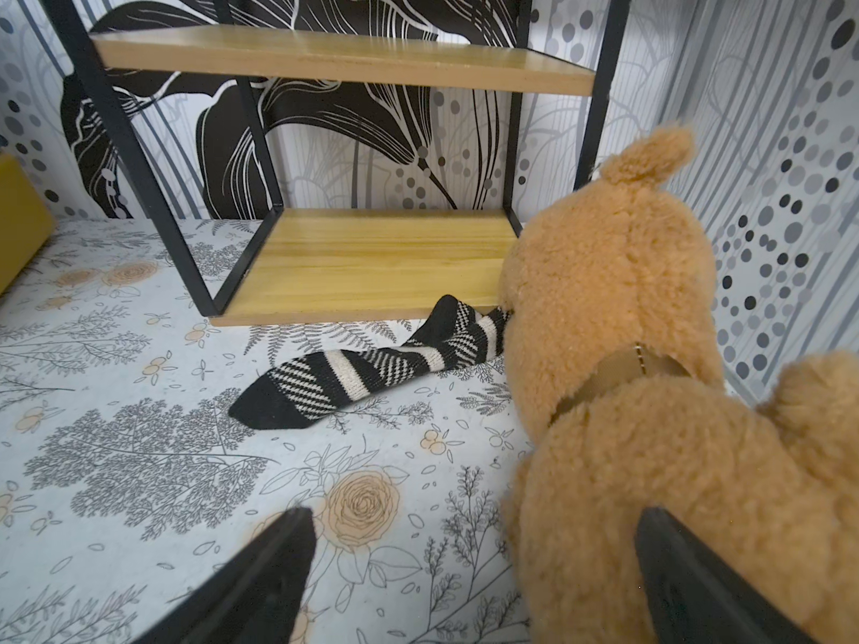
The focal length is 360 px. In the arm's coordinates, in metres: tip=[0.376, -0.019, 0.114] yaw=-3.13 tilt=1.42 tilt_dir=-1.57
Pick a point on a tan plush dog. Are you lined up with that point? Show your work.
Tan plush dog: at (786, 481)
Spot straight below the gripper: below the picture
Offset right in the picture ≈ 0.078 m
Offset up in the picture ≈ 0.005 m
Picture right, in the arm's axes = (cos(yaw), sin(yaw)) = (cos(-3.13), sin(-3.13)) = (-1.000, -0.012)
Picture up, in the arm's axes = (-sin(yaw), cos(yaw)) = (0.012, -1.000)
Move = offset right × picture right + offset up × picture up = 0.078 × (-1.000, -0.012) + 0.005 × (0.012, -1.000) = (-0.078, -0.006) m
Target = tip + move = (0.376, -0.019) + (-0.078, -0.006) = (0.298, -0.025) m
Length of the move = √((-0.078)² + (-0.006)²) = 0.078 m
Lined up (within 0.02 m)? 0.078 ≥ 0.02, so no
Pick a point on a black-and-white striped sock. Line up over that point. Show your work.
Black-and-white striped sock: at (303, 390)
Spot straight below the gripper: below the picture
Offset right in the picture ≈ -0.101 m
Offset up in the picture ≈ 0.106 m
Picture right, in the arm's axes = (cos(yaw), sin(yaw)) = (cos(-3.13), sin(-3.13)) = (-1.000, -0.012)
Picture up, in the arm's axes = (-sin(yaw), cos(yaw)) = (0.012, -1.000)
Move = offset right × picture right + offset up × picture up = -0.101 × (-1.000, -0.012) + 0.106 × (0.012, -1.000) = (0.102, -0.105) m
Target = tip + move = (0.376, -0.019) + (0.102, -0.105) = (0.478, -0.124) m
Length of the move = √(0.102² + (-0.105)²) = 0.146 m
Lined up before moving (within 0.02 m)? 0.146 ≥ 0.02, so no
